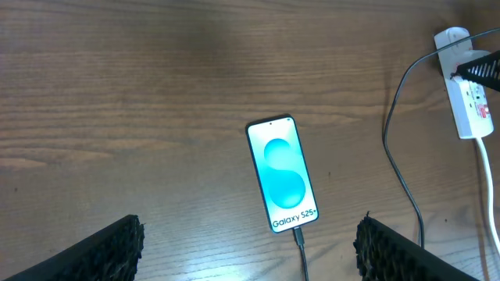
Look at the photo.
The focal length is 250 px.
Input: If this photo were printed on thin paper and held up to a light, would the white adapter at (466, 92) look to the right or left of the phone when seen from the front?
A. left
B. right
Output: B. right
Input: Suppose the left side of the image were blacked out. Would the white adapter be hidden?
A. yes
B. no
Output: B. no
